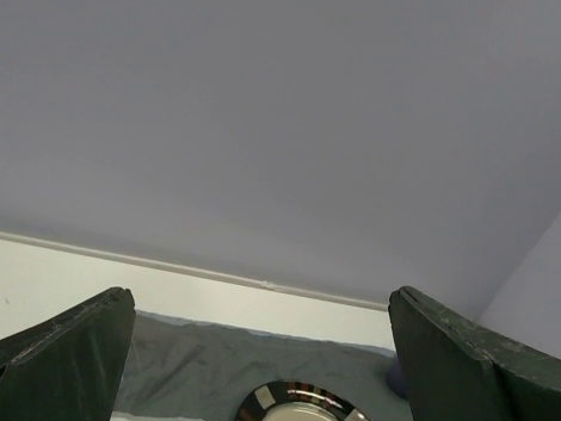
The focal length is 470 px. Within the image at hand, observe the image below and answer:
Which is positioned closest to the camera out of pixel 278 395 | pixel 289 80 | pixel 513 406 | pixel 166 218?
pixel 513 406

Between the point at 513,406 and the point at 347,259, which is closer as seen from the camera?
the point at 513,406

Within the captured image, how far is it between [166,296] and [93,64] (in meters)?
0.353

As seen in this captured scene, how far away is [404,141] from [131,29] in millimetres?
462

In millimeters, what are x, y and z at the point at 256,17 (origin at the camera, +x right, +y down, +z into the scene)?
(-34, -264, 658)

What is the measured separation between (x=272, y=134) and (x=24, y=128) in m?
0.358

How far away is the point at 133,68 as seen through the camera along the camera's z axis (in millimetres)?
654

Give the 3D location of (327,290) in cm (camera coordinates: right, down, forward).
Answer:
(9.6, 16.4, 94.4)

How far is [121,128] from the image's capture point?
691 mm

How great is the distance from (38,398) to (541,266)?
108.9 cm

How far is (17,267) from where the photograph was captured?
0.659 metres

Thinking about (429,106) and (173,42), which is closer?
(173,42)

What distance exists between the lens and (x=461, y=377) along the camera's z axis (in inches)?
3.65

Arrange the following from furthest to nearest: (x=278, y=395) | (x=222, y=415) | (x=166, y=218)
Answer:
(x=166, y=218)
(x=278, y=395)
(x=222, y=415)

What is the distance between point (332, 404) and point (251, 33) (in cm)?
53.1

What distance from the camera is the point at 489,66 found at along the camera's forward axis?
77.5 centimetres

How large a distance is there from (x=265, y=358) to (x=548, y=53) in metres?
0.678

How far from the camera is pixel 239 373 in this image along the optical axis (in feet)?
2.071

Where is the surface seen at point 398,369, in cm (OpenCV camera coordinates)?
(19.2, 25.9, 74.5)

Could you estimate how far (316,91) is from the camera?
730 millimetres

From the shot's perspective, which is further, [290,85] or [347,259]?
[347,259]

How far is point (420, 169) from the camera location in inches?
33.37

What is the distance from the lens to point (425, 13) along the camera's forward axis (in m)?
0.708
